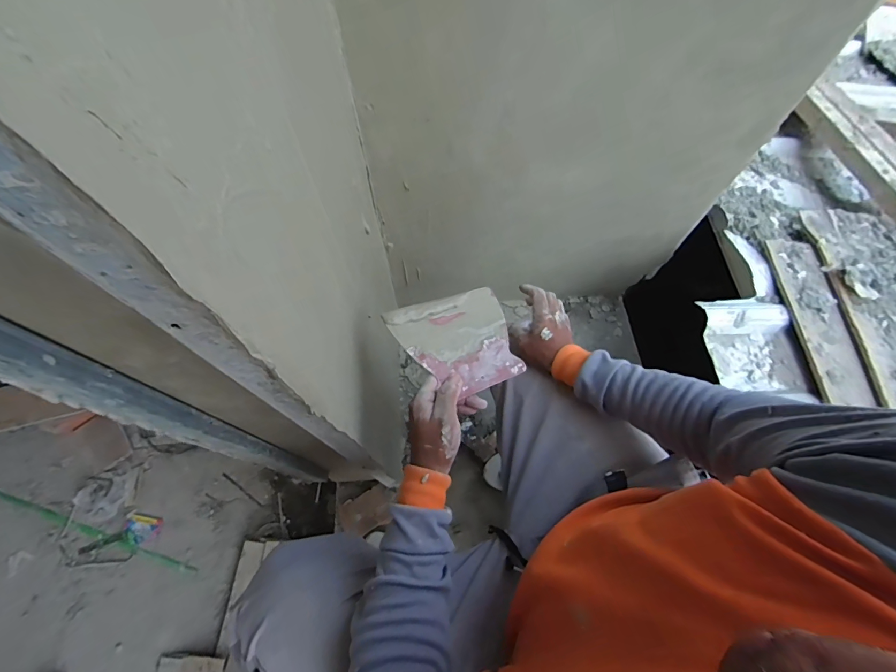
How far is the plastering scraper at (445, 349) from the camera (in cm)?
51.1
